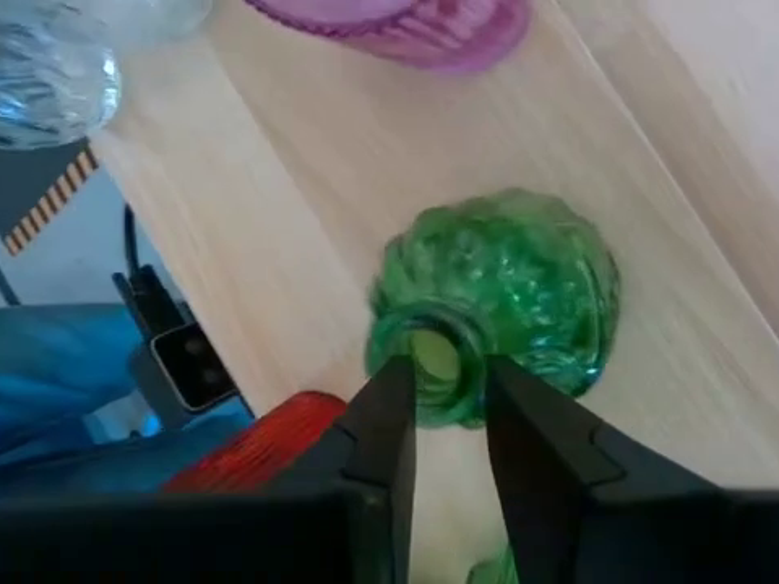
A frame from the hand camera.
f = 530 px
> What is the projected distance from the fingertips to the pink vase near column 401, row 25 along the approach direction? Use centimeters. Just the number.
3.9
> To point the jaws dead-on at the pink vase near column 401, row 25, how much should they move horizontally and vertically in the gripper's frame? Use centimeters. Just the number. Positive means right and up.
-0.9, 7.1
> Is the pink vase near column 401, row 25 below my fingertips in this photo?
no
